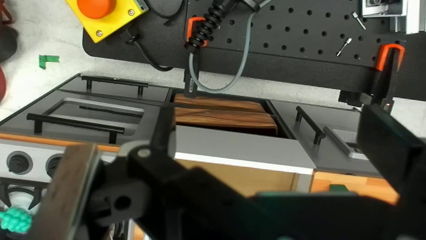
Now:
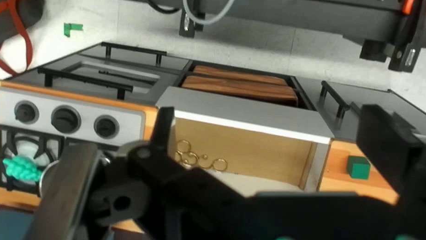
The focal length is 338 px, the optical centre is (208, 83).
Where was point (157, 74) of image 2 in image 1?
[141, 107]
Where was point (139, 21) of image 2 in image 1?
hidden
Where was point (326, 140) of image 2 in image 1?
[309, 170]
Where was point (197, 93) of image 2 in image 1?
[182, 128]
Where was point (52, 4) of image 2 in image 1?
[26, 37]
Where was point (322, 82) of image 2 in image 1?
[297, 108]
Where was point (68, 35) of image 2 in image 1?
[43, 67]
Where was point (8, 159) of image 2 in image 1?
[2, 213]
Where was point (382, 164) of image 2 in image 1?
on the gripper
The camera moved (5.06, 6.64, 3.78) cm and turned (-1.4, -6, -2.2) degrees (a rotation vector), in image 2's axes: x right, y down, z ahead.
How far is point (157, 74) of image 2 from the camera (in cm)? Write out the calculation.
Same point in image 1: (141, 107)
Lens distortion: small
Corrected for the turn = (141, 107) rotated by (1.4, 6, 2.2) degrees = (177, 97)
Parallax in y = 97 - 74 = 23 px
Pixels from centre = 97 - 83 = 14 px
Depth = (focal length * move down - pixels from centre * move ahead) / parallax = (338 * 6.64 - 14 * 3.78) / 23 = (2244.32 - 52.92) / 23 = 2191.4 / 23 = 95.3 cm
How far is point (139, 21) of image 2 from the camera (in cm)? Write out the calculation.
Same point in image 1: hidden, so can't triangulate
Estimated depth: about 119.6 cm
